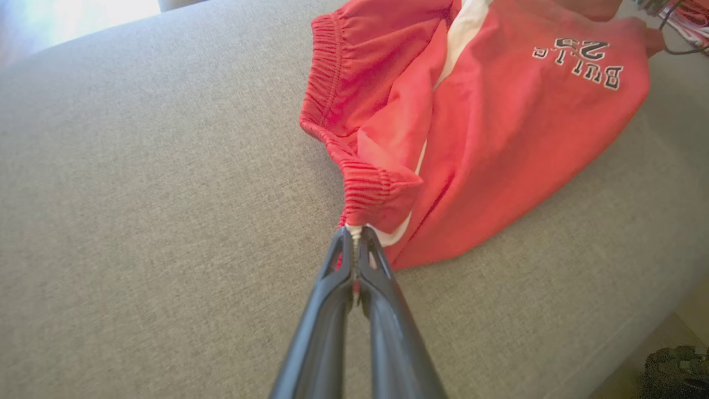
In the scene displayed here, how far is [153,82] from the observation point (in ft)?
0.697

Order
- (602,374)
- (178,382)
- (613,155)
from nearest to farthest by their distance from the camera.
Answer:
1. (178,382)
2. (602,374)
3. (613,155)

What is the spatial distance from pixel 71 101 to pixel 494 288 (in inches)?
13.11

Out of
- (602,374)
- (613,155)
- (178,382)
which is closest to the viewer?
(178,382)

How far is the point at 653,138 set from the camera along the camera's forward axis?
0.645 ft

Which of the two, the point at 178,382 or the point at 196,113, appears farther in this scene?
the point at 196,113

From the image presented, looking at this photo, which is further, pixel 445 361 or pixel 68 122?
pixel 68 122

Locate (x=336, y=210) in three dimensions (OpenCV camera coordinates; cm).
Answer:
(-0.9, 1.2, 15.5)

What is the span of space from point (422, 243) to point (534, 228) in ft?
0.255

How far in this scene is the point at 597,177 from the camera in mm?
177

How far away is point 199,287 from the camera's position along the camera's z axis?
13.4 centimetres

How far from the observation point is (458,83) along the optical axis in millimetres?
154

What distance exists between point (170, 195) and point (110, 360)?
8.5 cm

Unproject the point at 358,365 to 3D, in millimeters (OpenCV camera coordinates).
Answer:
(3, 82, 125)

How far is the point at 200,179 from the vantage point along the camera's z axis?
0.164 meters

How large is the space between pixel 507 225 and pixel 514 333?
0.188 ft

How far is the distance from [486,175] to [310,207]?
0.095m

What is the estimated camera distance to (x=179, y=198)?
6.19 inches

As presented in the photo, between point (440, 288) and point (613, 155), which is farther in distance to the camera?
point (613, 155)

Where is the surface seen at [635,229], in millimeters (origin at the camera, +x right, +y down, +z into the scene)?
(182, 26, 166)

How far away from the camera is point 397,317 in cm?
6.5

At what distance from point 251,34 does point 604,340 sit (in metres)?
0.343

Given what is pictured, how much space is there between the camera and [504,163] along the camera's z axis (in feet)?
0.460
